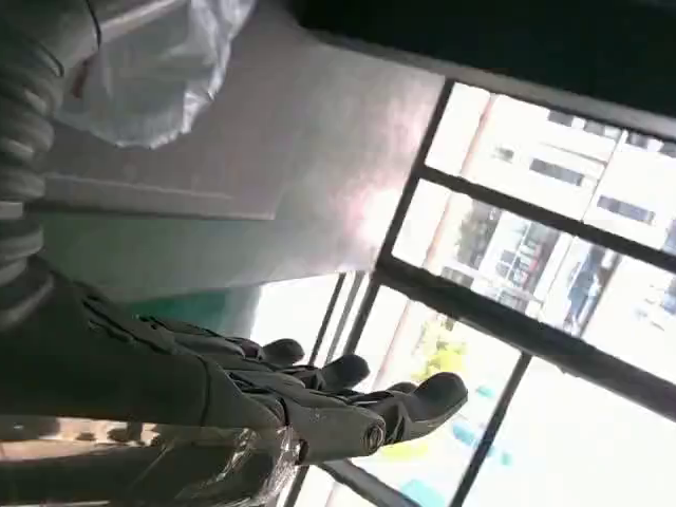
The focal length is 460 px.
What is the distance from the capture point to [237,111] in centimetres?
31.0

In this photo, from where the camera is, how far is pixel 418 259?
2553 mm

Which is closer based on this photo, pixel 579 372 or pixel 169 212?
pixel 169 212

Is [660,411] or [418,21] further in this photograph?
[660,411]

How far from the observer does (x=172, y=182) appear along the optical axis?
287mm

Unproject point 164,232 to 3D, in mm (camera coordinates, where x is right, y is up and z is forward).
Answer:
(-114, 13, 303)

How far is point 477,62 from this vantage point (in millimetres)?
291

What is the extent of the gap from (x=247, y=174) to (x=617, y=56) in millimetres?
251

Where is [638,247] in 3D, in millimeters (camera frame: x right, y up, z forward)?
(1411, 27, 2088)

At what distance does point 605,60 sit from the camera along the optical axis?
0.823 ft

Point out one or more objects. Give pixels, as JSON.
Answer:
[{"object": "parcel", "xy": [157, 74]}]

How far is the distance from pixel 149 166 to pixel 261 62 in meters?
0.107

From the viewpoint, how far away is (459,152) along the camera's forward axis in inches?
95.88

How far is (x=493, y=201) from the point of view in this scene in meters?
2.368

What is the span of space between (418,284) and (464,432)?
837 mm

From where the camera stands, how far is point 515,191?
2322mm

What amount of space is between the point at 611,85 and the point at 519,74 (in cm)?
5.2
